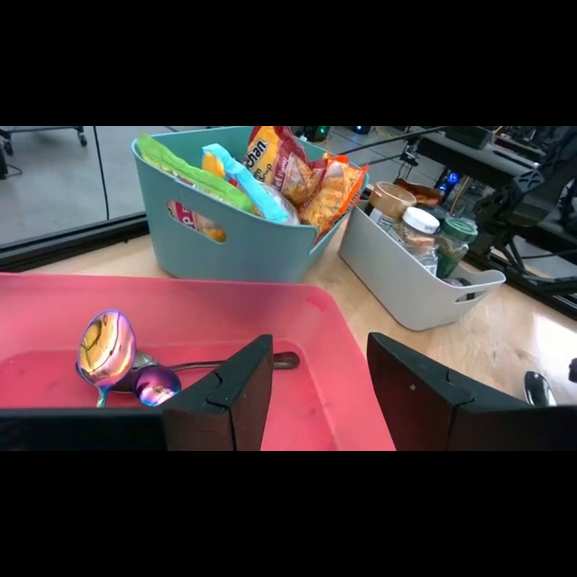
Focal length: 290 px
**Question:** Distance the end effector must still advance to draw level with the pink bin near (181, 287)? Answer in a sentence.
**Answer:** The axial distance from the jaws to the pink bin near (181, 287) is 4.5 inches.

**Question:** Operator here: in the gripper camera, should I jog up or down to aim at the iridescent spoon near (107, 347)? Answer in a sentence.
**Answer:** To aim directly at the iridescent spoon near (107, 347), the end effector must shift, in its own camera frame, down.

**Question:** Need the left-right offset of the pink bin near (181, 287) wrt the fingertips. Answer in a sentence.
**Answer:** I need to move sideways to line up with the pink bin near (181, 287), and the move is 3.7 inches to the left.

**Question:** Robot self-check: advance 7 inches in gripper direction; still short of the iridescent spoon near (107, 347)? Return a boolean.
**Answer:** False

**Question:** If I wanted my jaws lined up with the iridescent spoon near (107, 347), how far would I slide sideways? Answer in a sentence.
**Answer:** The arm's lateral step to align the jaws with the iridescent spoon near (107, 347) is 5.3 inches to the left.

